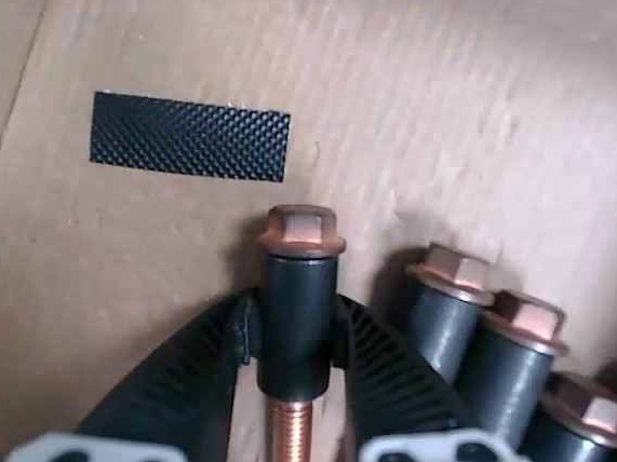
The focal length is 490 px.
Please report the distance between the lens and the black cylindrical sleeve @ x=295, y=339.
Approximately 11.6 centimetres.
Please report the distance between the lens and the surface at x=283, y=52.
Approximately 12.5 centimetres.
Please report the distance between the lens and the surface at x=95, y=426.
Approximately 8.5 centimetres.
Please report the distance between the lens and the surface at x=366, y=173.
Approximately 12.8 centimetres.
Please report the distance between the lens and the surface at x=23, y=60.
Approximately 12.6 centimetres.
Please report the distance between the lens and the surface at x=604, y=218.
Approximately 12.5 centimetres.
